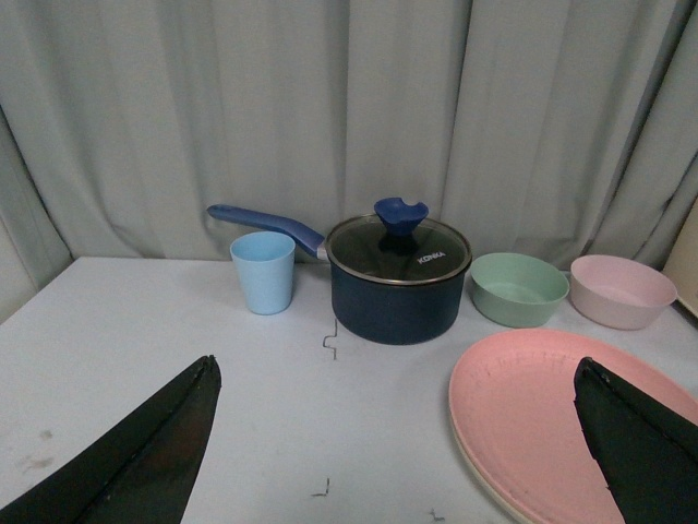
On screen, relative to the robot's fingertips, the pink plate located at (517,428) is lower.
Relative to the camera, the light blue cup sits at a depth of 20.3 inches.
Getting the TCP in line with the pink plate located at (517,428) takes 5.7 inches to the right and 9.9 inches down.
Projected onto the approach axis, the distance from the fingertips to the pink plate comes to 7.4 inches.
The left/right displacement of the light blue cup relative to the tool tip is 4.2 inches to the left.
